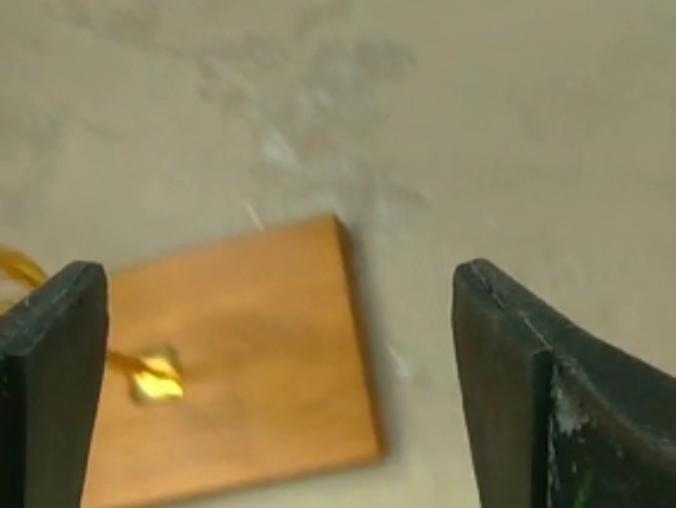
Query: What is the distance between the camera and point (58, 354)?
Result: 11.6 cm.
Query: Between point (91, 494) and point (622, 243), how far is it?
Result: 28.3 cm.
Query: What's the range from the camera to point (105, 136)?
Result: 54.0 cm.
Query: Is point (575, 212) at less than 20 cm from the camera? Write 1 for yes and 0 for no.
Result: 0
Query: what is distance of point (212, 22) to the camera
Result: 54.0 cm.
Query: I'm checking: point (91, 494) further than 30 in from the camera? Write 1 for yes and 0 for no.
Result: 0
